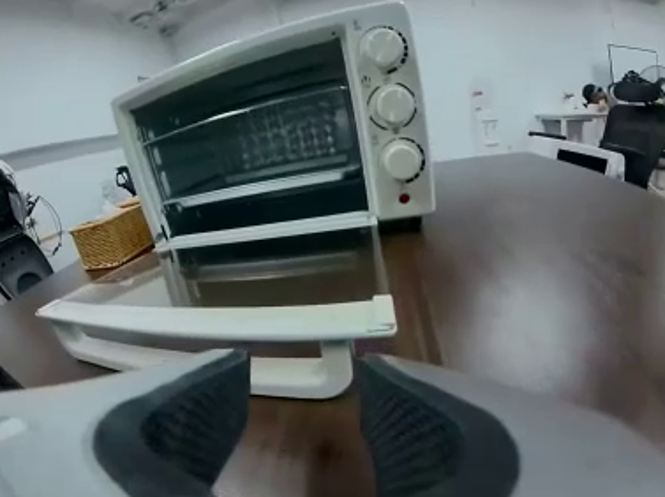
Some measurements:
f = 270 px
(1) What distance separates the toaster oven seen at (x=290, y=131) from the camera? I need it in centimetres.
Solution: Approximately 52.8 cm.
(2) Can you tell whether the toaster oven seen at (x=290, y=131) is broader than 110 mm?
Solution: Yes
